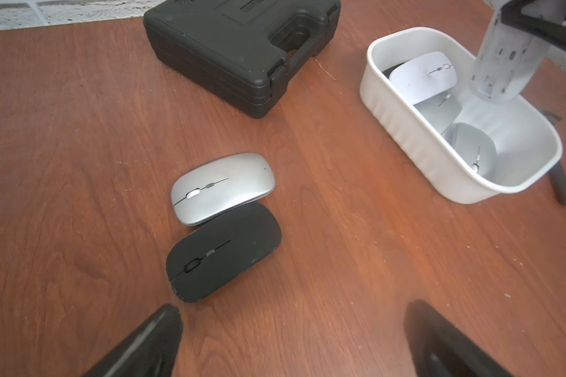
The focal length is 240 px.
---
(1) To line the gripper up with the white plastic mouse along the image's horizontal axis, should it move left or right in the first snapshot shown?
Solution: Right.
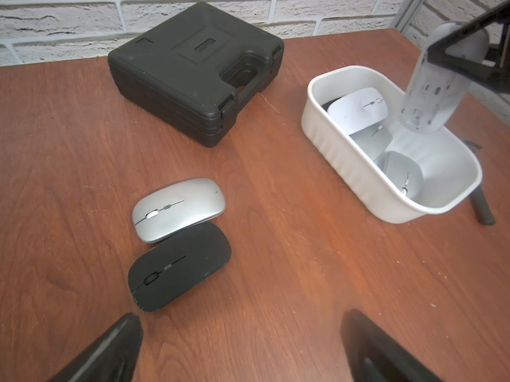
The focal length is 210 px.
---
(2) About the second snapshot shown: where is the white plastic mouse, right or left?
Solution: Right.
